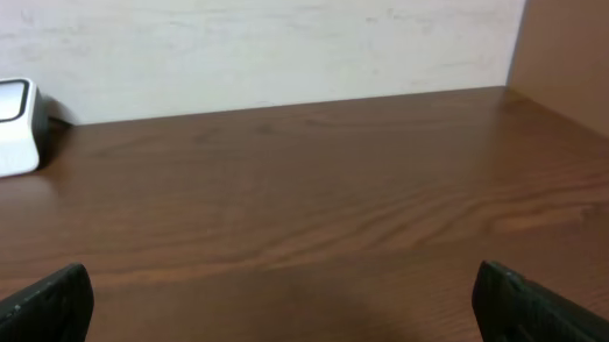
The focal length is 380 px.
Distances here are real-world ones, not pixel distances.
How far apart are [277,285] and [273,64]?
37.2 centimetres

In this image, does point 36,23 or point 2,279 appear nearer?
point 2,279

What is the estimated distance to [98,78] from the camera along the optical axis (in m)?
0.52

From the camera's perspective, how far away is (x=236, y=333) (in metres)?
0.27

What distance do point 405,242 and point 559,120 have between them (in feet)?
1.25

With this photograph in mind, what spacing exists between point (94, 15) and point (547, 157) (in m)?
0.60

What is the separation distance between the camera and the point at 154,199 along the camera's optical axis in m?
0.40

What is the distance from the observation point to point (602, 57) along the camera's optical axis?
523mm

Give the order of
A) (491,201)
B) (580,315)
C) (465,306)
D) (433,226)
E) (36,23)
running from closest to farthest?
(580,315) < (465,306) < (433,226) < (491,201) < (36,23)

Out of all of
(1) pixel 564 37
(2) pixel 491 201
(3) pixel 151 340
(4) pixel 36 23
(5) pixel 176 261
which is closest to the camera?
(3) pixel 151 340

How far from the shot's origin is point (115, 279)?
11.93 inches

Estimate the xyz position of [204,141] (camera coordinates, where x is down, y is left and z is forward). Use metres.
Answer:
(-0.041, 0.136, 0.506)

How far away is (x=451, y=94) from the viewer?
65.3 cm

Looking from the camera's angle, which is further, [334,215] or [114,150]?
[114,150]

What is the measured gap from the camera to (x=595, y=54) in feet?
1.74

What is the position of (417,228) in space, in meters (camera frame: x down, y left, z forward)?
(0.054, -0.105, 0.362)

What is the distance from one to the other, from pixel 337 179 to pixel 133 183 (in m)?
0.23

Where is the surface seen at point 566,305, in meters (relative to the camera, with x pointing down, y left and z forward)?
(0.026, -0.050, 0.076)

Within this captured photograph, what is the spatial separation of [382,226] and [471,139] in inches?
9.17

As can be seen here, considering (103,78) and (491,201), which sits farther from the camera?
(103,78)

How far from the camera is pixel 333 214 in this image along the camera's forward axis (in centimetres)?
37.8

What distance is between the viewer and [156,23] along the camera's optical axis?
500 mm

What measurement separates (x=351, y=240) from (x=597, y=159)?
1.123 ft
